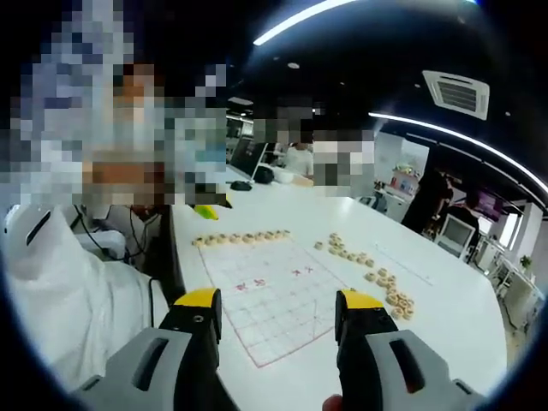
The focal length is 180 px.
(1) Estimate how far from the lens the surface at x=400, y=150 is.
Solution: I'd say 369.4 cm.
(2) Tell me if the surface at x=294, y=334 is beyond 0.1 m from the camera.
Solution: Yes.
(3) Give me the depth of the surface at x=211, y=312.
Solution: 7.5 cm or so.
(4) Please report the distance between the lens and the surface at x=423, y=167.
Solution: That's 308.8 cm.
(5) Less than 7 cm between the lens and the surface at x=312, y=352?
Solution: No.
